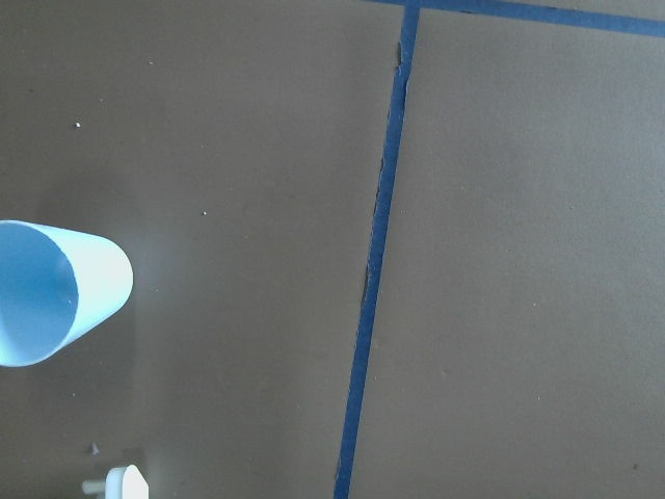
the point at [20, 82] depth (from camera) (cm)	32.7
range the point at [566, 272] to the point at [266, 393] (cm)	21.7
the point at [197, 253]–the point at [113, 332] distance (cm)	8.1
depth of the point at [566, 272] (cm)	31.7
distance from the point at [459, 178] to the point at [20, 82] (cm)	30.5
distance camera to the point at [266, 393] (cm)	33.0
